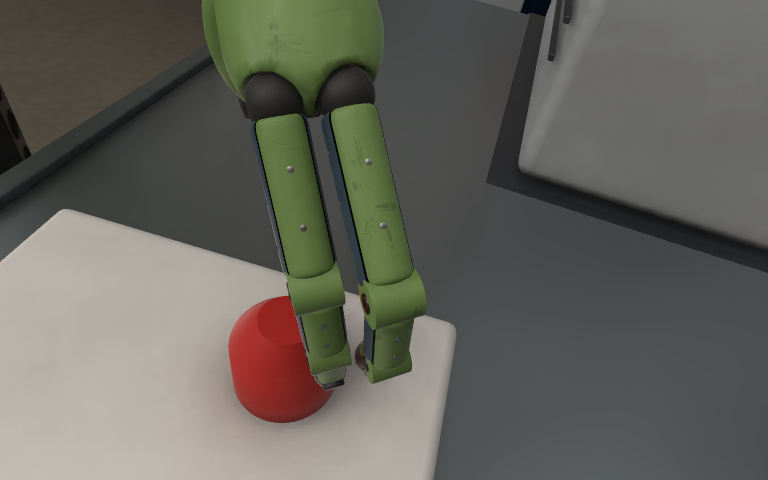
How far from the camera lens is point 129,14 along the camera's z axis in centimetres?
268.3

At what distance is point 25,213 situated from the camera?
0.499 meters

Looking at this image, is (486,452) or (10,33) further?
(10,33)

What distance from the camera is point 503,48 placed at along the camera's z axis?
101.6 centimetres

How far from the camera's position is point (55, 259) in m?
0.310

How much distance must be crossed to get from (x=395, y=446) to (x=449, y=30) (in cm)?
97.4

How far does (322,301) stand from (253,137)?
52 millimetres

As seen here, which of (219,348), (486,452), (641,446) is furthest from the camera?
(641,446)

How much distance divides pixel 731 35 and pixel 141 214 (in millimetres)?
659

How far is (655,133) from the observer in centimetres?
58.7

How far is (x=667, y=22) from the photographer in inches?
20.00

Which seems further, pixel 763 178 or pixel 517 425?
pixel 763 178

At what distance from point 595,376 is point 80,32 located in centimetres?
292.5

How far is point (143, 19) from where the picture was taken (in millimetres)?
2667

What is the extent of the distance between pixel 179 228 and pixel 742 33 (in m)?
0.630

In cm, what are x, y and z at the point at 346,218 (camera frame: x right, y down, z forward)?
(-1.1, -0.6, 13.9)

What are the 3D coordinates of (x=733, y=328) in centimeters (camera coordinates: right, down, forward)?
(40.1, 10.1, 54.5)

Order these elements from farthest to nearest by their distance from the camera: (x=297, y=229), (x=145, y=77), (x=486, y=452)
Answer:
(x=145, y=77), (x=486, y=452), (x=297, y=229)

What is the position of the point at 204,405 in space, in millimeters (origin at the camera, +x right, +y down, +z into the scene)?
(-98, 90, 260)

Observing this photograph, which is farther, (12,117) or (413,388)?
(12,117)

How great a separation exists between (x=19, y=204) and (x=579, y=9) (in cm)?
67.6

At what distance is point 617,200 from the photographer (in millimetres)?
664

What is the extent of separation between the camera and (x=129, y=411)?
251mm
